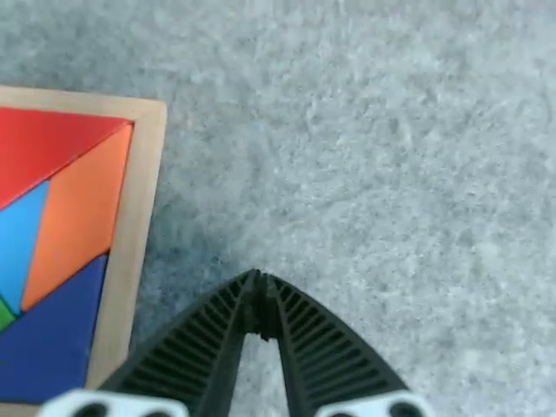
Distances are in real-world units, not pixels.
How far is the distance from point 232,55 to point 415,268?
12.1 cm

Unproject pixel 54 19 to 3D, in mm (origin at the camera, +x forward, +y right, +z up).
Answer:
(172, -103, 83)

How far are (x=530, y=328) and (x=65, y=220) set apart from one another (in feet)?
0.59

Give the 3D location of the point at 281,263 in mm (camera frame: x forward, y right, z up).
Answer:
(152, -3, -21)

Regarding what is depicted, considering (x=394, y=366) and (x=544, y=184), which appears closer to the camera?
(x=394, y=366)

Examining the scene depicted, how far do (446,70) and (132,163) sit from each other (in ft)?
0.48

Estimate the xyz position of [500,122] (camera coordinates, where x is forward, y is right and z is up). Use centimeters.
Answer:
(17.9, 9.7, 3.9)

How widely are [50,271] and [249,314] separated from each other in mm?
74

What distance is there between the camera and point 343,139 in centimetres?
17.0

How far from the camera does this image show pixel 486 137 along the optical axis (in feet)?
0.58

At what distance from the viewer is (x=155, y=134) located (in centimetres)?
15.4

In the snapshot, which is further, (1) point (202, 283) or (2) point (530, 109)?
(2) point (530, 109)

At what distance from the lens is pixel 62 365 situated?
127 millimetres

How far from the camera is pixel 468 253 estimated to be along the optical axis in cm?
16.1

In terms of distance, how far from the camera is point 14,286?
13.2cm

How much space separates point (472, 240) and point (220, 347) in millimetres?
117

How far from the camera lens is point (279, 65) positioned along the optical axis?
17.7 cm

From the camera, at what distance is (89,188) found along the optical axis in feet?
0.47

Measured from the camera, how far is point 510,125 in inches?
7.06

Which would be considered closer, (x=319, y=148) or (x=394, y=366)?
(x=394, y=366)

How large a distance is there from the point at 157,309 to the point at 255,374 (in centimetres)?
4.3
